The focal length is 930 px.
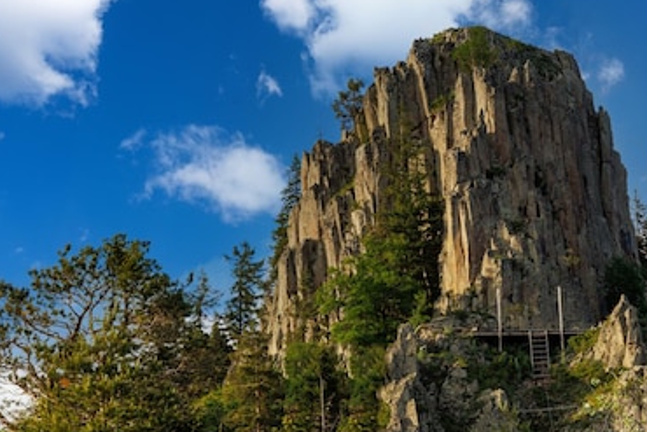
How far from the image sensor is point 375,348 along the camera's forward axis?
198 feet

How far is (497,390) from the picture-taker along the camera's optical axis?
53320mm

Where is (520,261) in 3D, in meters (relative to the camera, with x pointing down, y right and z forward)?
(3.22, 13.91, 66.11)

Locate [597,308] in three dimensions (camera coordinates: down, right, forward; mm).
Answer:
(6897, 20362, 69743)

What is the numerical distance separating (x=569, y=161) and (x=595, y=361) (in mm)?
26854

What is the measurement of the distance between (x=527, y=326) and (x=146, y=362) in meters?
33.3

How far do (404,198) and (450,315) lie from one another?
13.2m

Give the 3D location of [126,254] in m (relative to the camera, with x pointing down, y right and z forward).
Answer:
(1.71, -8.71, 41.02)

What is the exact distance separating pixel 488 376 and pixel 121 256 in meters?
25.1

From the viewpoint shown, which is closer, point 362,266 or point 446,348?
point 446,348

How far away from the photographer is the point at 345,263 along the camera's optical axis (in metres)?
72.7

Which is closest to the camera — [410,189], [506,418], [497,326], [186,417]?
[186,417]

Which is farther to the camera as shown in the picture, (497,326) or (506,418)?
(497,326)

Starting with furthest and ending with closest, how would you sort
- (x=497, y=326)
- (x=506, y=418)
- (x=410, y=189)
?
(x=410, y=189) → (x=497, y=326) → (x=506, y=418)

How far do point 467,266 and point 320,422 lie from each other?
16816 millimetres

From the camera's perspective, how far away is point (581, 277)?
70814 mm

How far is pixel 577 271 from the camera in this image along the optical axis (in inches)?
2792

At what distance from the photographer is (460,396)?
2131 inches

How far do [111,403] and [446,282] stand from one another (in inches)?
1540

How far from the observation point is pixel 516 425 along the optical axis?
169 ft

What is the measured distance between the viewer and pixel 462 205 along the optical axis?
69476mm

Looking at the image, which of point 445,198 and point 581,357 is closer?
point 581,357

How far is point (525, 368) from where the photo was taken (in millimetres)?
58338
